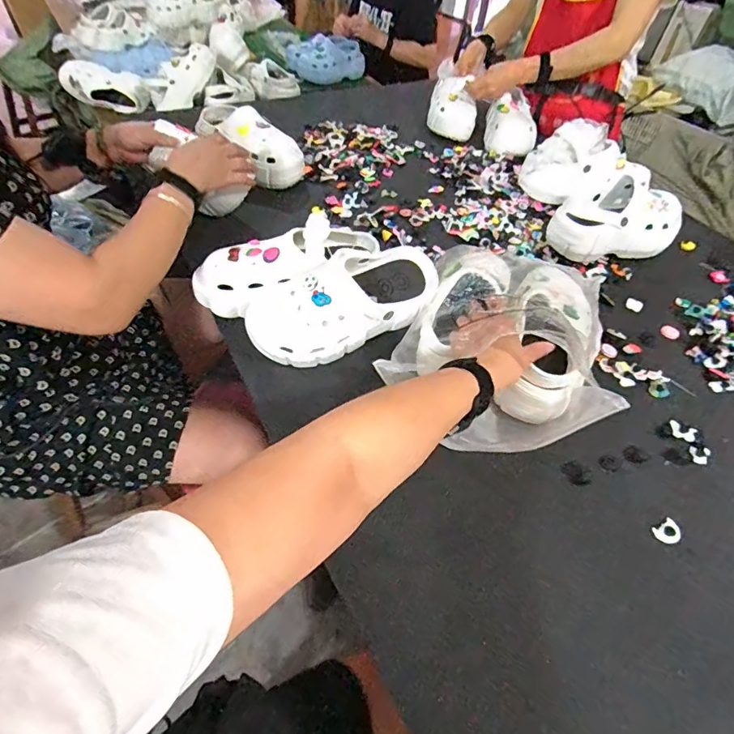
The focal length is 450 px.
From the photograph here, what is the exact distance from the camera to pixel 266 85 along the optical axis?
4.845 feet

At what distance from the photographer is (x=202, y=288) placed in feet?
2.135

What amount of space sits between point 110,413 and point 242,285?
0.314m

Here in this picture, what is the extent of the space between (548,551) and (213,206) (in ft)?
2.427

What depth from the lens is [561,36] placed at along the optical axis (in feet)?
3.402

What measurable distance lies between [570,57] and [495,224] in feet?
1.532

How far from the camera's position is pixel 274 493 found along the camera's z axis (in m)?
0.257

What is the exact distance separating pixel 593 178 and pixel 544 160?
0.108 meters

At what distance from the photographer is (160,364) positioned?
2.811ft

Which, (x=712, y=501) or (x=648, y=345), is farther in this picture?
(x=648, y=345)

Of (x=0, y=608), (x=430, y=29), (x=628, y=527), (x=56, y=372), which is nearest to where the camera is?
(x=0, y=608)

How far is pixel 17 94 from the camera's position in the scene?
77.71 inches

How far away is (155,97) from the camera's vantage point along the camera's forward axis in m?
1.334

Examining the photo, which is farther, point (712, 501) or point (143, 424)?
point (143, 424)

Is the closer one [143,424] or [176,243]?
[176,243]

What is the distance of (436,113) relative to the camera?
1.139 m

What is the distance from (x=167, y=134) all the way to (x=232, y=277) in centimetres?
32.2

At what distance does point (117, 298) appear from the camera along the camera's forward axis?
0.560m

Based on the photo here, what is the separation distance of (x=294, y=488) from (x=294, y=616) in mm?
1010

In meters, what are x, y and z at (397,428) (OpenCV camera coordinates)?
(0.022, 0.045, 0.332)

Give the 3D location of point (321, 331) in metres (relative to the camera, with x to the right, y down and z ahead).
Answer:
(-0.056, -0.043, 0.555)

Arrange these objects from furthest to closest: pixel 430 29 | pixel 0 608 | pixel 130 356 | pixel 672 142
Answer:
pixel 672 142 > pixel 430 29 > pixel 130 356 > pixel 0 608

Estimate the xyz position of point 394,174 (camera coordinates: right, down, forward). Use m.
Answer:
(0.060, -0.429, 1.010)
